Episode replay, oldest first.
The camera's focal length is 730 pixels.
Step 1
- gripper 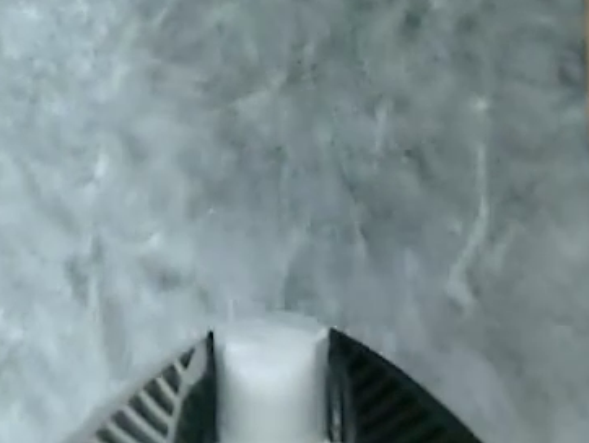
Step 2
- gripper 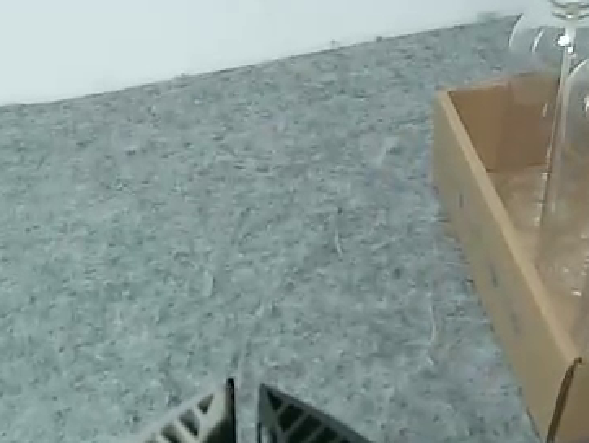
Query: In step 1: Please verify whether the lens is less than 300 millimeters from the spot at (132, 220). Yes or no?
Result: yes
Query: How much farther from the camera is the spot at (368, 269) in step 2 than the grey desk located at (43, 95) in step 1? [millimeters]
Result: 205 millimeters
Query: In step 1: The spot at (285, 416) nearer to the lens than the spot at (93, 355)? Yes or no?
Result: yes
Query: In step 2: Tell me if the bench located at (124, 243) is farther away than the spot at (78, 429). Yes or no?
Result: yes
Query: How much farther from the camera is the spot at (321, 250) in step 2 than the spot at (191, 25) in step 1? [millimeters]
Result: 218 millimeters
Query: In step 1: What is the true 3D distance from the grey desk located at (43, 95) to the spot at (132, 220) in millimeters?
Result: 28 millimeters
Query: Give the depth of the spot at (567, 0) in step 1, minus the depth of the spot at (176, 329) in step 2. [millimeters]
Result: -193 millimeters
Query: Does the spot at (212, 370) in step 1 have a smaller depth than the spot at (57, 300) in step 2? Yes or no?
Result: yes
